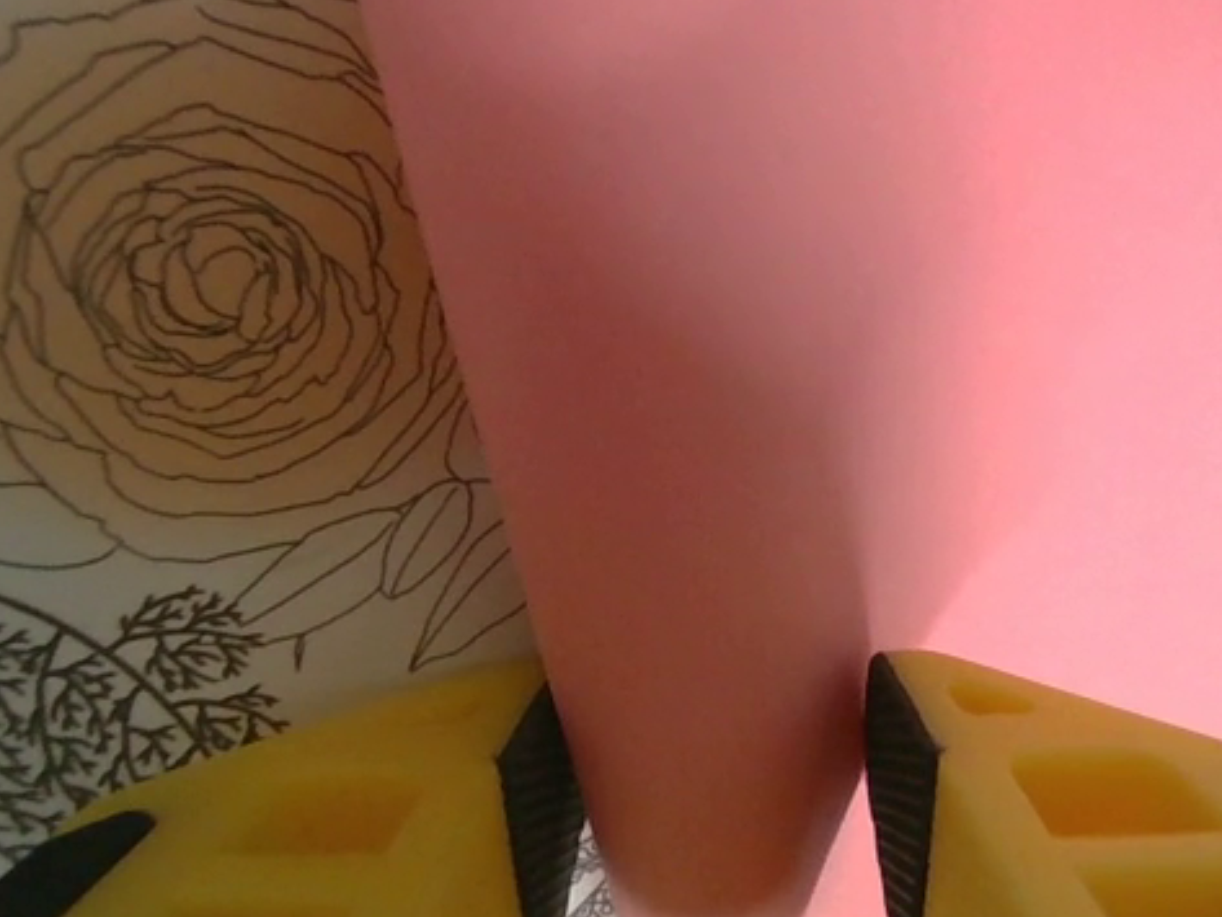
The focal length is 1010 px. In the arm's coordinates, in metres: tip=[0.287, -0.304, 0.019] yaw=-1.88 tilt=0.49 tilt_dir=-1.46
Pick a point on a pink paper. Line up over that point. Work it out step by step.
Pink paper: pixel (815, 34)
Spot straight below the gripper: (720, 695)
Offset right in the picture ≈ 0.010 m
Offset up in the picture ≈ 0.059 m
Picture right, in the arm's axes = (cos(yaw), sin(yaw)) = (cos(-1.88), sin(-1.88)) = (-0.304, -0.953)
Picture up, in the arm's axes = (-sin(yaw), cos(yaw)) = (0.953, -0.304)
Move = offset right × picture right + offset up × picture up = 0.010 × (-0.304, -0.953) + 0.059 × (0.953, -0.304) = (0.053, -0.027) m
New position = tip + move = (0.287, -0.304) + (0.053, -0.027) = (0.340, -0.331) m
Length of the move = √(0.053² + (-0.027)²) = 0.059 m
Lined up to begin with (within 0.02 m)? 0.059 ≥ 0.02, so no
